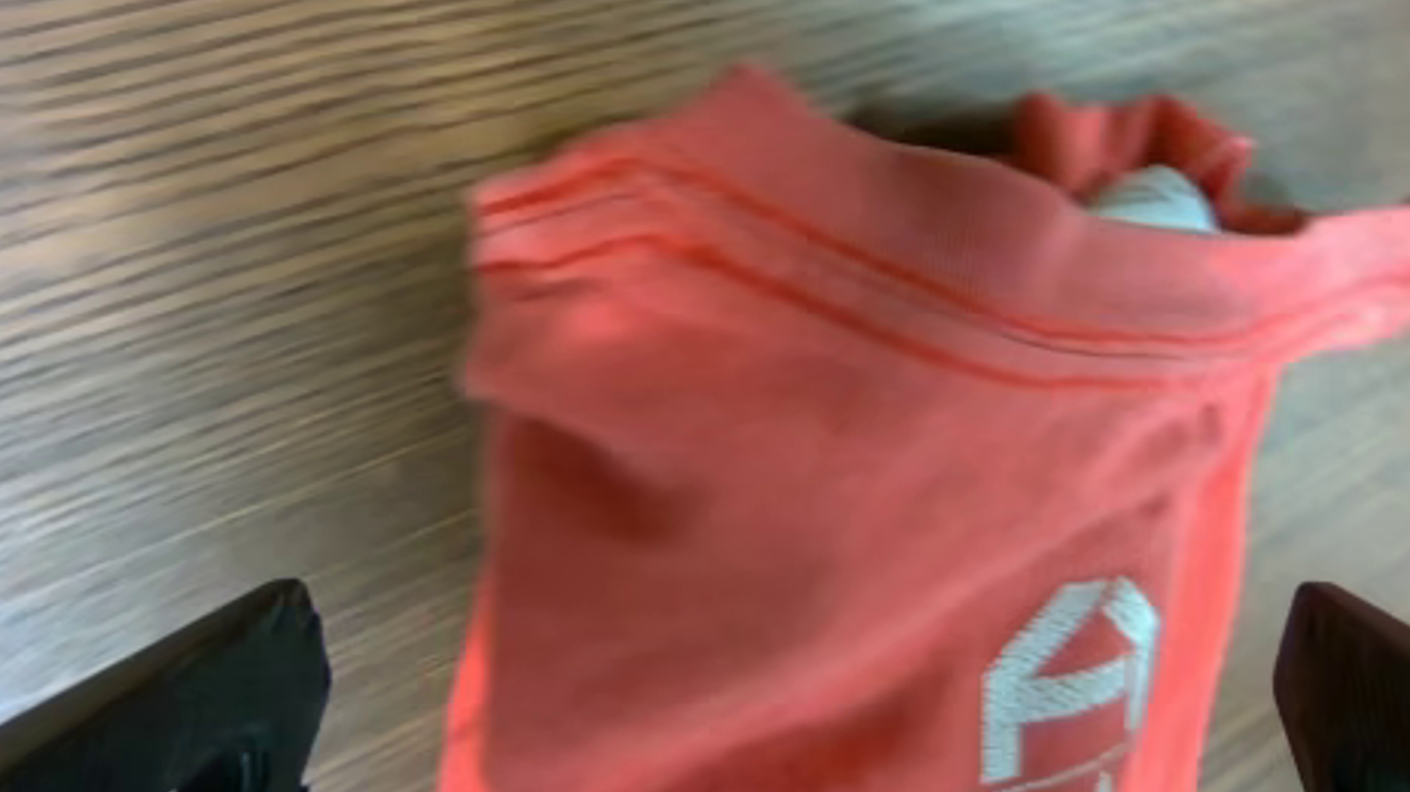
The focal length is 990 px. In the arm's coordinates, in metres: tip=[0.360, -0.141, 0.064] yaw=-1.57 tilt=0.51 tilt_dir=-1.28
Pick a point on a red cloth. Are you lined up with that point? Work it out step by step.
Red cloth: at (872, 385)
Where the gripper would land: (622, 412)
Error right in the picture: about 0.033 m
Error up in the picture: about 0.002 m
Picture right, in the arm's axes = (cos(yaw), sin(yaw)) = (cos(-1.57), sin(-1.57)) = (0.001, -1.000)
Picture up, in the arm's axes = (-sin(yaw), cos(yaw)) = (1.000, 0.001)
Move = error right * picture right + error up * picture up = 0.033 * (0.001, -1.000) + 0.002 * (1.000, 0.001) = (0.002, -0.033) m
Goal = tip + move = (0.360, -0.141) + (0.002, -0.033) = (0.362, -0.174) m
Distance to move = sqrt(0.002^2 + (-0.033)^2) = 0.033 m
Lined up (within 0.02 m)? 0.033 >= 0.02, so no
